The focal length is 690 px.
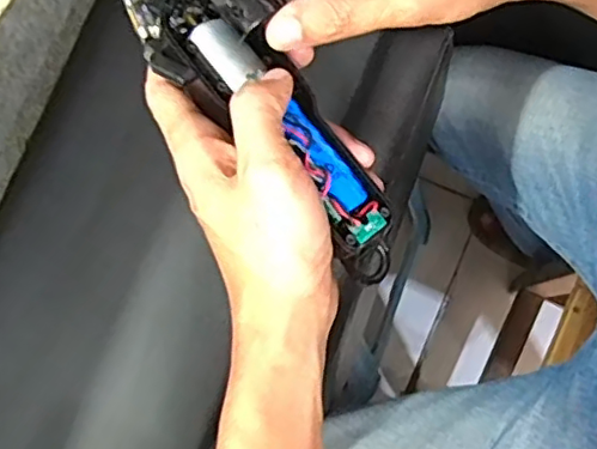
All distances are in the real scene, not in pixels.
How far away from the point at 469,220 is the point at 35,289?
28.99 inches

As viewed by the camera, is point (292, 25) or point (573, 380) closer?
point (292, 25)

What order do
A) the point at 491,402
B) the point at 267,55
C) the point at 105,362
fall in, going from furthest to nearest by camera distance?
the point at 491,402
the point at 105,362
the point at 267,55

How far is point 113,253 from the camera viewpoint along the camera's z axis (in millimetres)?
507

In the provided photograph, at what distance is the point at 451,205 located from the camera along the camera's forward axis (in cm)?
113.0

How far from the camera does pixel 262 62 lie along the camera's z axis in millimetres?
338

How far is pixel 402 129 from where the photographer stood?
1.794ft

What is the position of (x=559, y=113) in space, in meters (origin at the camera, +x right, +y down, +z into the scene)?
(0.231, -0.099, 0.594)

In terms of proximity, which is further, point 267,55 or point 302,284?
point 267,55

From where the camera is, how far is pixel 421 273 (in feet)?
3.737

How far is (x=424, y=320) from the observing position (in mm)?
1092

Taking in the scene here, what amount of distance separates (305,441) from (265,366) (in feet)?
0.116

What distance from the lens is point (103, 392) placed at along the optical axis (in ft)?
1.590

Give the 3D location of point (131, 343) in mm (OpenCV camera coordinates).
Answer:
(-114, 81, 497)

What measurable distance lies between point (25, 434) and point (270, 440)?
0.256 meters

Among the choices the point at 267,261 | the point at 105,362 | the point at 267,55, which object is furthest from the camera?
the point at 105,362

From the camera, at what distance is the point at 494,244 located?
3.553 ft

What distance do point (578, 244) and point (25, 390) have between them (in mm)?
438

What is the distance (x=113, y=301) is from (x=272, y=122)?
0.254m

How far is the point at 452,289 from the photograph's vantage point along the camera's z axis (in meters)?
1.130

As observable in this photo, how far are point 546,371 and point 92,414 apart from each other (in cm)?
33.8

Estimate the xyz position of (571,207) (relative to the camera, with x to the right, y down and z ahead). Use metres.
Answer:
(0.234, -0.014, 0.575)

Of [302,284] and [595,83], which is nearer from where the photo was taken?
[302,284]
